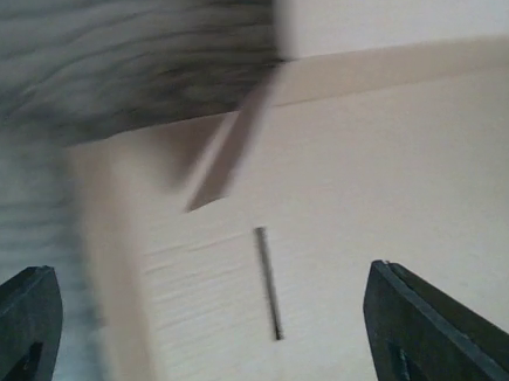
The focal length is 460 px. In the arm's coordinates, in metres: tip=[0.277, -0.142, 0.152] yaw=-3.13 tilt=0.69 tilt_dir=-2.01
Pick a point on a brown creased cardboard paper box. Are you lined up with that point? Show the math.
Brown creased cardboard paper box: pixel (412, 134)
Spot straight below the gripper: (119, 243)
Gap right in the picture ~ 0.187 m
Gap up in the picture ~ 0.061 m
Picture right, in the arm's axes = (cos(yaw), sin(yaw)) = (cos(-3.13), sin(-3.13)) = (-1.000, -0.012)
Picture up, in the arm's axes = (-sin(yaw), cos(yaw)) = (0.012, -1.000)
Move = gap right * picture right + gap up * picture up = 0.187 * (-1.000, -0.012) + 0.061 * (0.012, -1.000) = (-0.186, -0.063) m
Goal = tip + move = (0.277, -0.142) + (-0.186, -0.063) = (0.091, -0.205) m
Length of the move = sqrt((-0.186)**2 + (-0.063)**2) = 0.196 m
Lined up (within 0.02 m)? 0.196 >= 0.02, so no
